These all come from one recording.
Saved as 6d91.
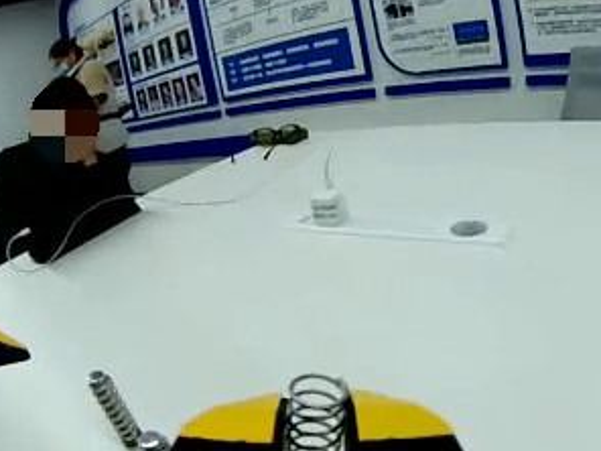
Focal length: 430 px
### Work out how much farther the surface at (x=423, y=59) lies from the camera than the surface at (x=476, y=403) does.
182 cm

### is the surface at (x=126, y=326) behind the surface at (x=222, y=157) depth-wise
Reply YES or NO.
NO

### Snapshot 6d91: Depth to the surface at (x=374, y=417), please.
9 cm

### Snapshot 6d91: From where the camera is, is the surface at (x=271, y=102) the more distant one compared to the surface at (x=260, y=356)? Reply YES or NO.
YES

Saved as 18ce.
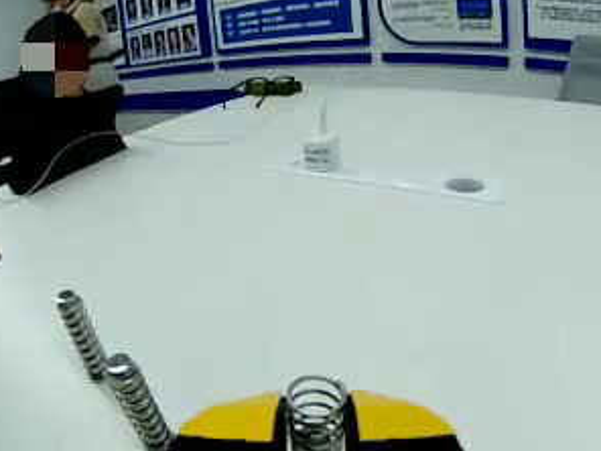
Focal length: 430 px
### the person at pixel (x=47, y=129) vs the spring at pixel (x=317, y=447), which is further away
the person

